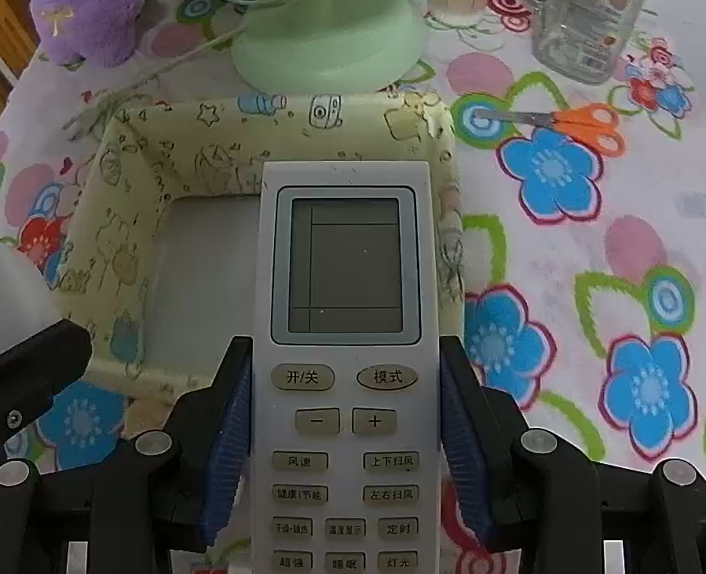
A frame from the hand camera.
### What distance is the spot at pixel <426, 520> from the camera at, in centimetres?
Approximately 10.0 centimetres

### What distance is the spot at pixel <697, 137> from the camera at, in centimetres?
Approximately 32.9 centimetres

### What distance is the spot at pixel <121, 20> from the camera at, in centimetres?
Approximately 36.2 centimetres

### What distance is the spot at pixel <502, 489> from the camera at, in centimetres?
Approximately 7.3 centimetres

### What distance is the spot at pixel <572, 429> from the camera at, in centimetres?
Approximately 26.1 centimetres

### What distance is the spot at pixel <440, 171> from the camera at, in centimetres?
Approximately 22.2 centimetres

